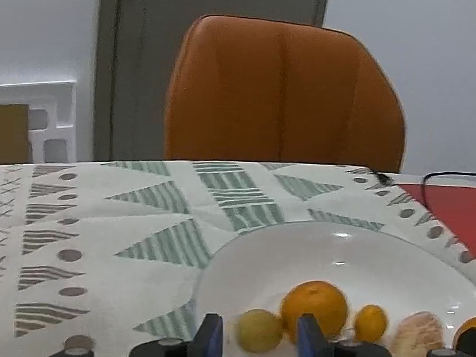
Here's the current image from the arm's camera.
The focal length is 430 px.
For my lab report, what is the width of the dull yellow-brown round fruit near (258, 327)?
2.6 cm
